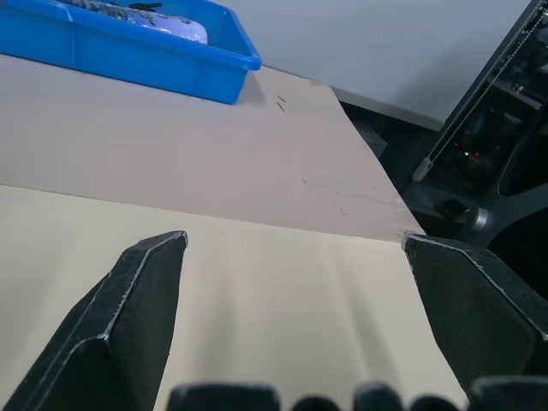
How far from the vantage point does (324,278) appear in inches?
8.52

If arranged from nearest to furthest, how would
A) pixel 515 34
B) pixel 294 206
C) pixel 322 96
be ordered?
1. pixel 294 206
2. pixel 322 96
3. pixel 515 34

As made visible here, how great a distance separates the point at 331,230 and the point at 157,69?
0.790ft

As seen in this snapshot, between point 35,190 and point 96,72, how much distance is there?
184 millimetres

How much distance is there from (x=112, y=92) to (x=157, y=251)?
0.305 meters

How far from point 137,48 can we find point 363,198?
26.5cm

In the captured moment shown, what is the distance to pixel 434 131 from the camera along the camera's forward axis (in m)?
0.932

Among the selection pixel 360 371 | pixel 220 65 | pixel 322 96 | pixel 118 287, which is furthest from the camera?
pixel 322 96

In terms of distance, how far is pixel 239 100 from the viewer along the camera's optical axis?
42.3 centimetres

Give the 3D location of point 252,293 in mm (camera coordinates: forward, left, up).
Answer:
(186, 11, -48)

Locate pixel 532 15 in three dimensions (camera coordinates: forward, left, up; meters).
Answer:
(0.779, -0.602, 0.442)

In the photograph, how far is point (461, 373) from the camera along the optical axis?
75 mm

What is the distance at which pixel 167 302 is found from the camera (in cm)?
8.2

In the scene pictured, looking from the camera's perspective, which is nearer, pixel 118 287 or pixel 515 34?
pixel 118 287

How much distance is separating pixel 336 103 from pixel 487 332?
539 millimetres

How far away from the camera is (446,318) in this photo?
0.081 metres

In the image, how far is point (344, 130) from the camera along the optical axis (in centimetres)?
47.5

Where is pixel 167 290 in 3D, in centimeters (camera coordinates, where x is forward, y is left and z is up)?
(8.2, 2.5, -2.1)

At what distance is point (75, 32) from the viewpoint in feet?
0.989

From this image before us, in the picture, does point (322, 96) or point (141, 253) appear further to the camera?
point (322, 96)

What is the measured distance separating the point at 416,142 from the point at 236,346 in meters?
0.941

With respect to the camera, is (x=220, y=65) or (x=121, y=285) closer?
(x=121, y=285)

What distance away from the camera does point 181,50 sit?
0.335 m
